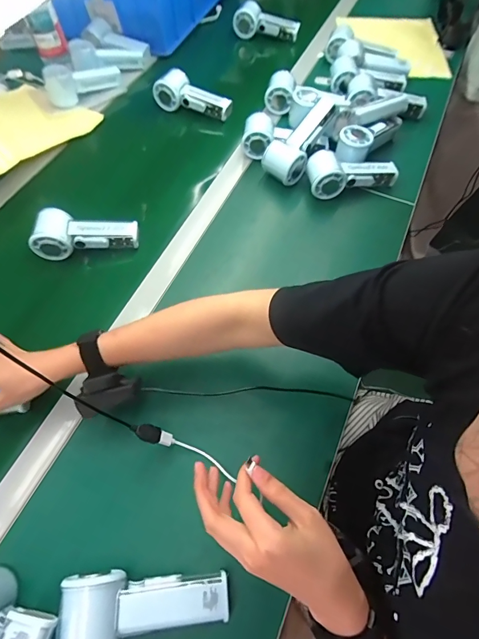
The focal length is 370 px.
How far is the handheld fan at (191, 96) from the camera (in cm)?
73.0
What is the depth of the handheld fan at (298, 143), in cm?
63.4
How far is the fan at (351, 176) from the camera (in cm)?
61.6
